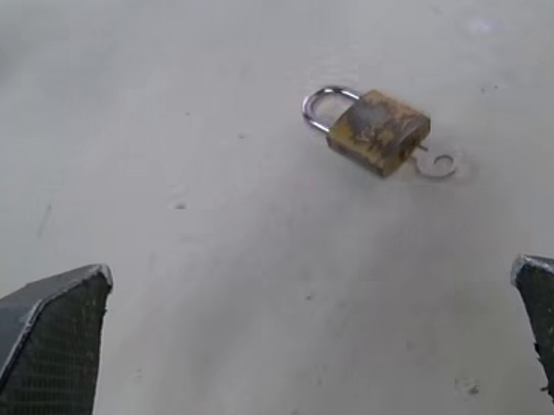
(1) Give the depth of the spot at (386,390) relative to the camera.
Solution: 12.2 centimetres.
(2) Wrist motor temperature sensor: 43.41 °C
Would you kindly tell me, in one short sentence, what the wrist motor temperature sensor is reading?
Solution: The wrist motor temperature sensor reads 43.41 °C.
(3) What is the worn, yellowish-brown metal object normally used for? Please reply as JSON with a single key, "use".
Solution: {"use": "locking things such as doors, gates or boxes"}
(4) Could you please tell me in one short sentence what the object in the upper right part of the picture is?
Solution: It is a worn, brass-coloured padlock with a silver shackle.
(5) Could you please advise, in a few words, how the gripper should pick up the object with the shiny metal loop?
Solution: Grip the body's sides firmly.
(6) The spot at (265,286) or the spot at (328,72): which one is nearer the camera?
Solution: The spot at (265,286).
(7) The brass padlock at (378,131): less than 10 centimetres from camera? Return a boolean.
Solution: False
